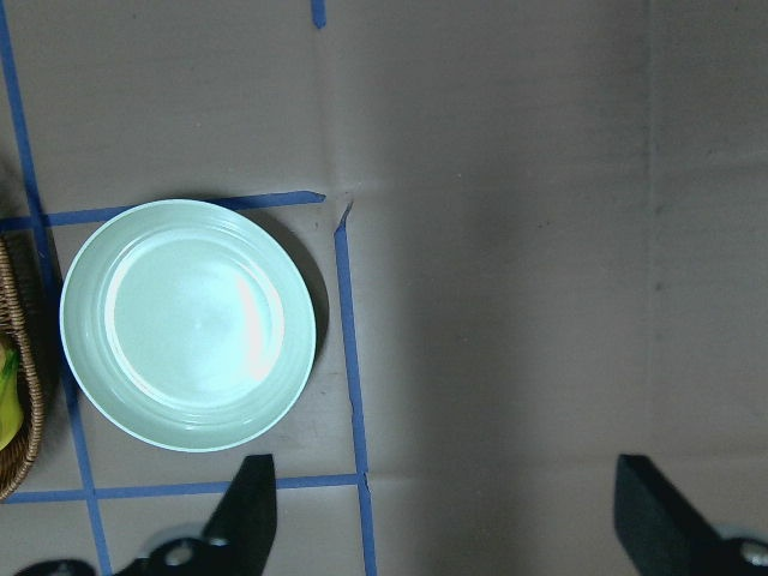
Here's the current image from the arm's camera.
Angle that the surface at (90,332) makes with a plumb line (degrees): 54
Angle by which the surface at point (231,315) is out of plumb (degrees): 90
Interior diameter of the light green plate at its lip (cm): 18.7
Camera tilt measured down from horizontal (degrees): 81
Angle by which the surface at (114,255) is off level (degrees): 33
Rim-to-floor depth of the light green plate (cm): 1.9
